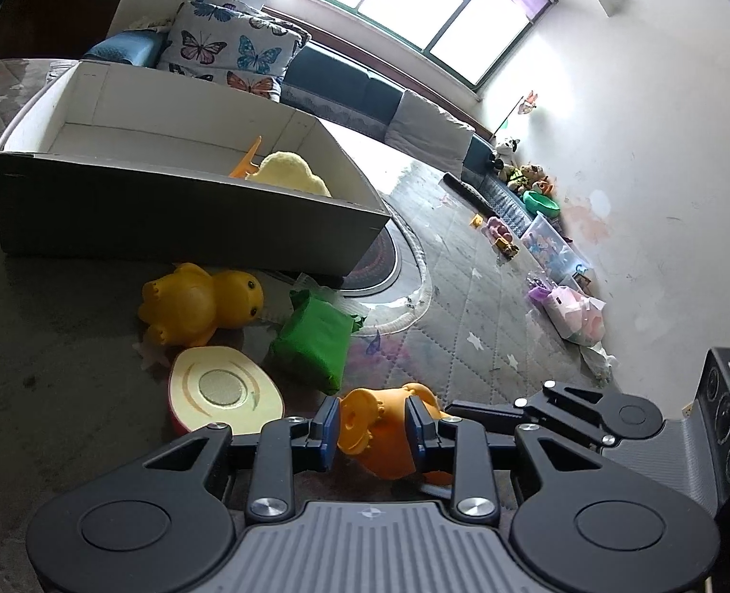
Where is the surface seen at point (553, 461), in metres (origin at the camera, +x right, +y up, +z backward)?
(0.050, -0.043, -0.078)

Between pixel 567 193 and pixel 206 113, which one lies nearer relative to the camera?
pixel 206 113

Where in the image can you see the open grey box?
(179, 222)

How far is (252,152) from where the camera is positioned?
26.6 centimetres

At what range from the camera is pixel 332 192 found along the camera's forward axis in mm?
333

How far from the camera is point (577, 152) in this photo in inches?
79.76

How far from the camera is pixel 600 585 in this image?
32 millimetres

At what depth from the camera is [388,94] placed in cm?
185.9

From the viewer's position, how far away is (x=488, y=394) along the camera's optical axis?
0.30m

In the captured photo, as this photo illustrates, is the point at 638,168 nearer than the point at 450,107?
Yes

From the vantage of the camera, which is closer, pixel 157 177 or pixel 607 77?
pixel 157 177

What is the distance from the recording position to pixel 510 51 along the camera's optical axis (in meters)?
2.50

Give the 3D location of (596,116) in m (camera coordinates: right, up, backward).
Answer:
(1.619, 1.315, -1.891)

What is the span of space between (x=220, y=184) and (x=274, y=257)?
3.17 inches

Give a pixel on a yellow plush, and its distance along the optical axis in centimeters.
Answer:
(289, 172), 26.6 centimeters

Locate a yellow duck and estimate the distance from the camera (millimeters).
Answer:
(198,308), 163 millimeters

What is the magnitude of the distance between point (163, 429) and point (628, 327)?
228.4cm

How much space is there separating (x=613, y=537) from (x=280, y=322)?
0.22 m

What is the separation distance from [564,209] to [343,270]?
235.9 cm

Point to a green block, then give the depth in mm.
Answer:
[313, 347], 192 mm

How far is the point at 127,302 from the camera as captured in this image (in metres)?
0.17
